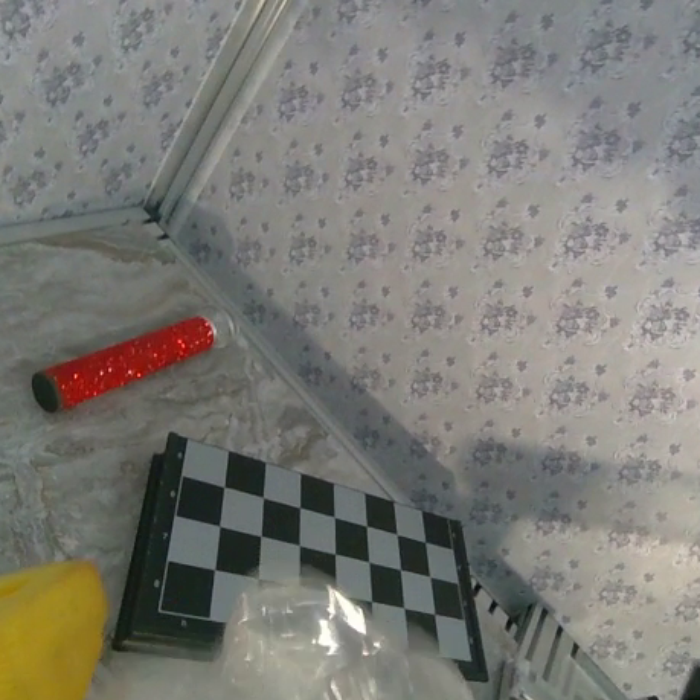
real length of the slim red tube ... 18.8 cm
true width of the slim red tube ... 3.6 cm
the chessboard depth from viewpoint ... 52.9 cm
